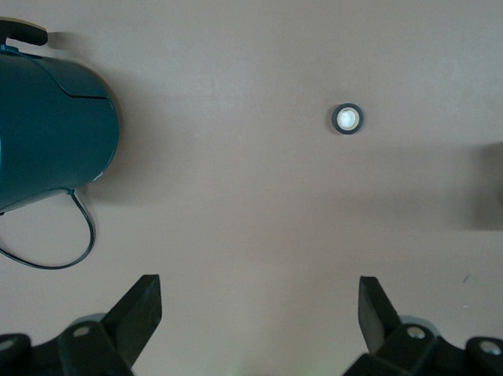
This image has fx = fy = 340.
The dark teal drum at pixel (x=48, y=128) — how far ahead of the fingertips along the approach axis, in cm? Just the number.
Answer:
27.6
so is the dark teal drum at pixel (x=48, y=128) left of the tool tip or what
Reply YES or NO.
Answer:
YES
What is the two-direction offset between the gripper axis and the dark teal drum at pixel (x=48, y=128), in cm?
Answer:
left: 29.1 and up: 9.3
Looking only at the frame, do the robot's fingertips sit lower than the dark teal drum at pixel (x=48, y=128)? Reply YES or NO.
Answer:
YES
